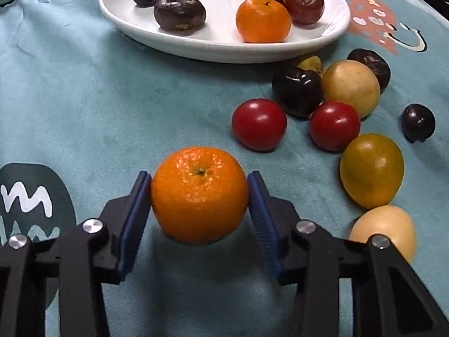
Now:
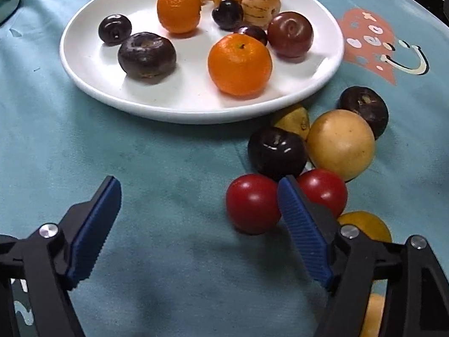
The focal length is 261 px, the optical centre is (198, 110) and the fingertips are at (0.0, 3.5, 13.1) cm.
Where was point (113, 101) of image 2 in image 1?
[152, 42]
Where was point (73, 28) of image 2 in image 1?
out of view
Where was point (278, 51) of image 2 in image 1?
[294, 18]
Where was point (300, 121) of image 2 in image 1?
[315, 66]
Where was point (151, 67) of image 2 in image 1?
[186, 18]
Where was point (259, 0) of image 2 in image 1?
out of view
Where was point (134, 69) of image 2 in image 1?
[170, 20]
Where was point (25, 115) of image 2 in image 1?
[58, 63]
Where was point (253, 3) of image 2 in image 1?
out of view
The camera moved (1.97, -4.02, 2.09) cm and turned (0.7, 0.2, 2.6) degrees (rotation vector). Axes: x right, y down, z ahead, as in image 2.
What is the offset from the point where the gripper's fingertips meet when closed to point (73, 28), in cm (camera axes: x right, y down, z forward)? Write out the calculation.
Same point in image 1: out of view, so can't triangulate
Estimated depth ≈ 22.1 cm
Right of the camera ≈ -11.9 cm
Down from the camera ≈ -7.8 cm
Offset = (right, down, depth) − fingertips = (-11.9, -7.8, 22.1) − (0.0, 3.5, 13.1) = (-11.9, -11.3, 9.0) cm
Between the fingers? no
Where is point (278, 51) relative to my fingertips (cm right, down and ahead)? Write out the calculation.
Same point in image 1: (294, 18)
Lens distortion: too large to triangulate
Estimated depth ≈ 20.5 cm
Right of the camera ≈ 6.7 cm
Down from the camera ≈ -4.8 cm
Offset = (right, down, depth) − fingertips = (6.7, -4.8, 20.5) − (0.0, 3.5, 13.1) = (6.7, -8.3, 7.4) cm
Between the fingers? no
